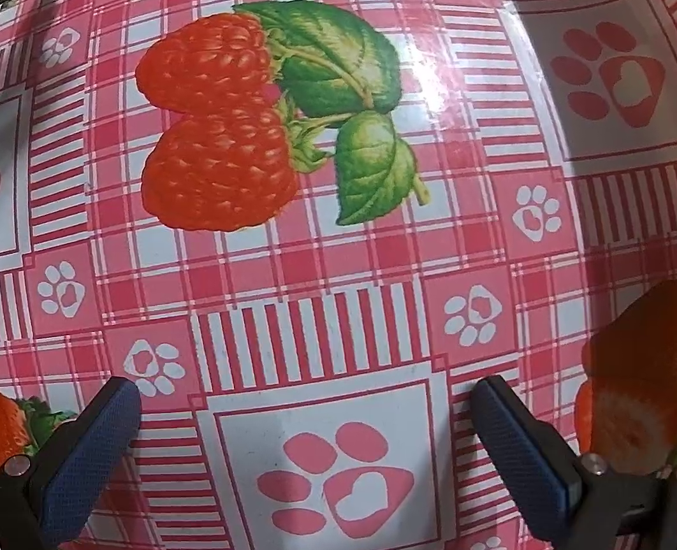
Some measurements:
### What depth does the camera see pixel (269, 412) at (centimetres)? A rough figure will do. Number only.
11

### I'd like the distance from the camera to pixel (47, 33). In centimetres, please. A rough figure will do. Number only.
10

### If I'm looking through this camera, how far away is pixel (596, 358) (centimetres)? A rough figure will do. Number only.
12

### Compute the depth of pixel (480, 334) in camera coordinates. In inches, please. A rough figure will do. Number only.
5

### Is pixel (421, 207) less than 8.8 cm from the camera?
No.

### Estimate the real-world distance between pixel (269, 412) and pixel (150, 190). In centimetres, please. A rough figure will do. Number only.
8

